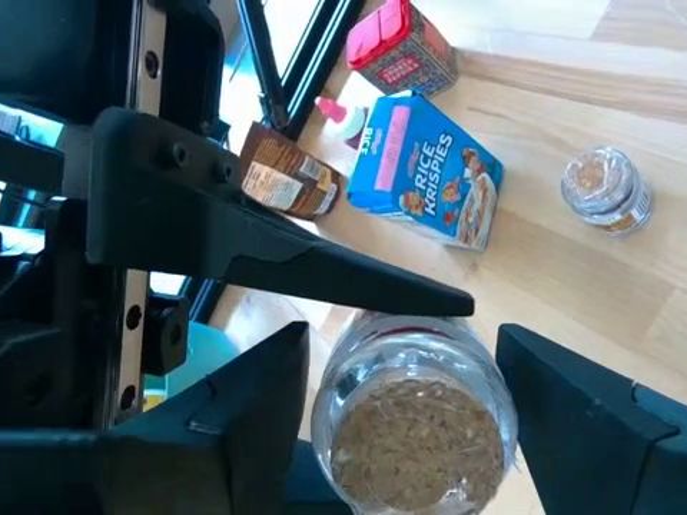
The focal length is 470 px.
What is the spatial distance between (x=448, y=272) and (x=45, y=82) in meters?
0.326

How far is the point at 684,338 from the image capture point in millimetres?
258

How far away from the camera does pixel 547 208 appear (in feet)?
1.090

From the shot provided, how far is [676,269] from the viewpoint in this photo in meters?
0.268

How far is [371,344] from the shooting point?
9.1 centimetres

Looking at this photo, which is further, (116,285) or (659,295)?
(659,295)

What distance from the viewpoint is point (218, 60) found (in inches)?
5.40

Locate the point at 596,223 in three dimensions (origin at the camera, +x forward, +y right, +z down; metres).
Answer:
(0.280, 0.156, -0.021)

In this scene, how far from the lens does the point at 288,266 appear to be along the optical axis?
9.7 centimetres

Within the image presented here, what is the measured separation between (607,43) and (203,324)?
527 mm

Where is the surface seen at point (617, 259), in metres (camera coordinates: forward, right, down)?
(0.292, 0.178, 0.001)

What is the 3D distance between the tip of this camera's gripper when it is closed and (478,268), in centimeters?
26.8

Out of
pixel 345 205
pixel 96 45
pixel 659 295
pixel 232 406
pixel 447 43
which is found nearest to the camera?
pixel 232 406

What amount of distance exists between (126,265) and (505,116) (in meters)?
0.356

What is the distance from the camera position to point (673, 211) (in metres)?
0.277

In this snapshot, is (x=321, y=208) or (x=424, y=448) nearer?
(x=424, y=448)

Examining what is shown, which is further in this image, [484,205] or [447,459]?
[484,205]

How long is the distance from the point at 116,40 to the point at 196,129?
36mm

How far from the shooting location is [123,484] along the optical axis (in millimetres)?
40

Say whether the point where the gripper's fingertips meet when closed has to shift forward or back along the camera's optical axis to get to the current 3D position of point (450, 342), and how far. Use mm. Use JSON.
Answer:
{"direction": "back", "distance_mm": 20}

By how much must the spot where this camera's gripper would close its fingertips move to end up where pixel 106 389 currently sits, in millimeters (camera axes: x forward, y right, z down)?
(5, -72, 12)

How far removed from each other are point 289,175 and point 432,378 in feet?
1.306

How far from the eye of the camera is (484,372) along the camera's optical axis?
0.084 m

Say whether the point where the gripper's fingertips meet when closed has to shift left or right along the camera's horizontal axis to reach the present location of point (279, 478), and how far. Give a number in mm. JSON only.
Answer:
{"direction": "left", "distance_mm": 26}

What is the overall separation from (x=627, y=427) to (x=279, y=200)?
0.425m

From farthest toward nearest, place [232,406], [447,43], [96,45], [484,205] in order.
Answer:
[447,43] → [484,205] → [96,45] → [232,406]

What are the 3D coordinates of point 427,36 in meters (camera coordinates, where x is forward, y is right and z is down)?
(0.389, 0.071, -0.187)
